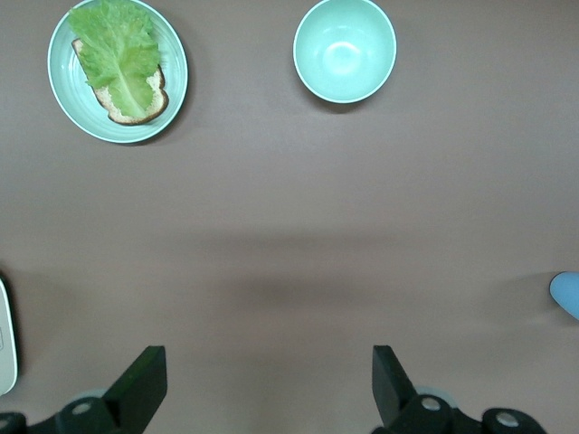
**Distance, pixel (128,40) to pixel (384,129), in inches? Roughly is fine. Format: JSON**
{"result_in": 15}

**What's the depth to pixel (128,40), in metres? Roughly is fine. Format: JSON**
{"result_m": 0.48}

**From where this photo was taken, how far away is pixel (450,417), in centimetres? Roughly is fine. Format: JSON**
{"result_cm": 10}

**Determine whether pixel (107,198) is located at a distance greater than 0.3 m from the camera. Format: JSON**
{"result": true}

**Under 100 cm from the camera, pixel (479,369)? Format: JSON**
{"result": true}

